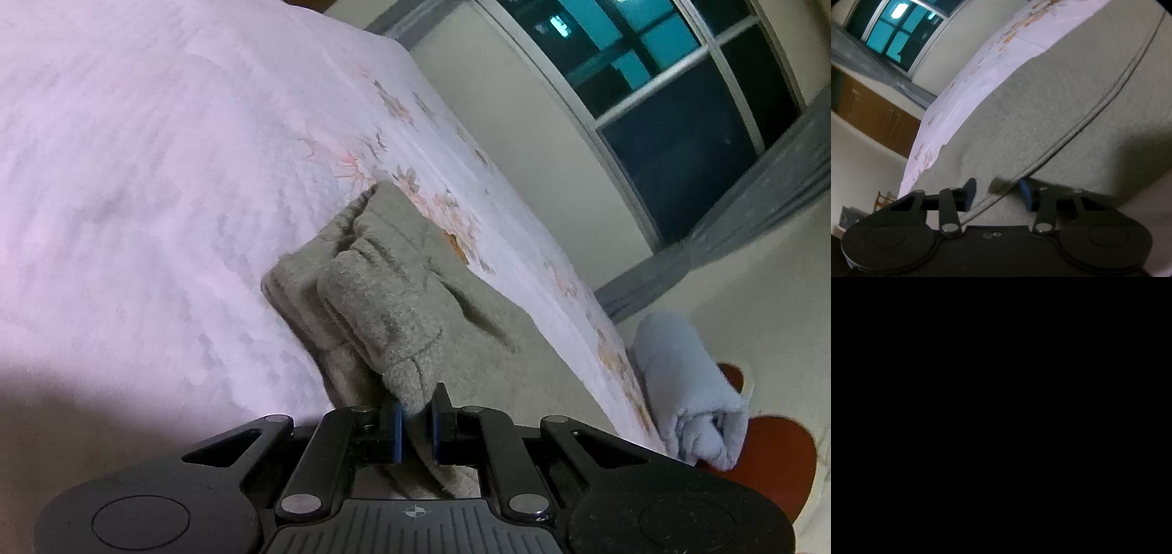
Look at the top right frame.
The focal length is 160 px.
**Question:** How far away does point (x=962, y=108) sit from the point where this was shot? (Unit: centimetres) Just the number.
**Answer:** 48.0

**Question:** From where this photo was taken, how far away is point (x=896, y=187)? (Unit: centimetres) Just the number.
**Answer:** 199.0

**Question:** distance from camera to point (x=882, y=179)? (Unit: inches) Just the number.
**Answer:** 74.1

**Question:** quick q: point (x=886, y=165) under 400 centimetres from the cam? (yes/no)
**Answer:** Yes

